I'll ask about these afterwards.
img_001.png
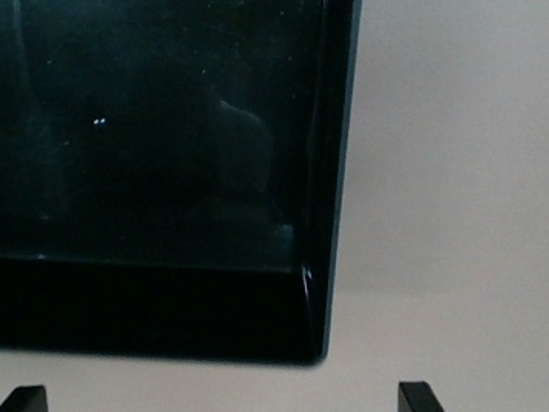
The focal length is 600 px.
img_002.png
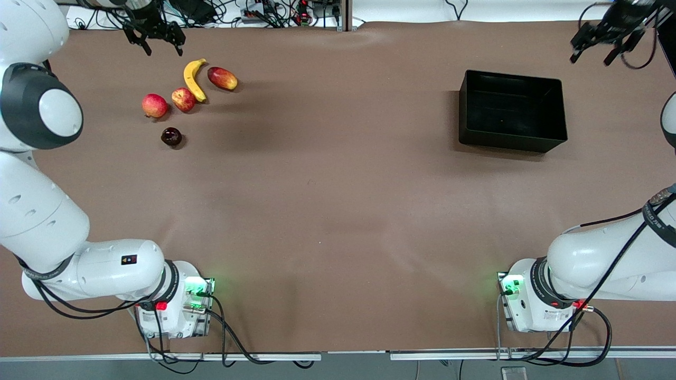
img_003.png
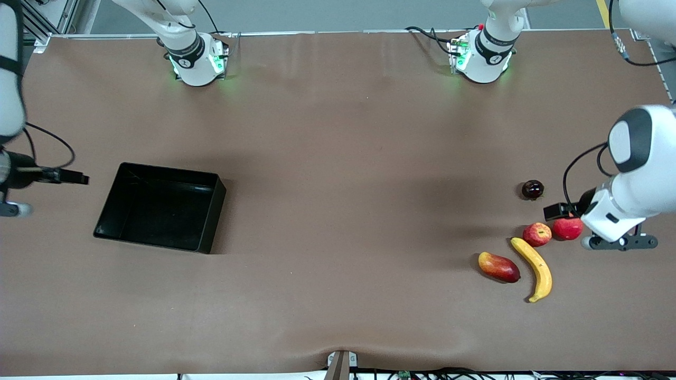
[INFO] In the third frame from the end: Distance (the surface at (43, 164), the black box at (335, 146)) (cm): 22.6
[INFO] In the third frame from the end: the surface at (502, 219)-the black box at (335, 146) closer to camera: black box at (335, 146)
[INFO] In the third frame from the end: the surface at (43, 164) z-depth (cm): 43.2
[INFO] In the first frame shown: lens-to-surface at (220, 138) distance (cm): 41.9
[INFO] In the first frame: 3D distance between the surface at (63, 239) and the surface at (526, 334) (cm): 37.2
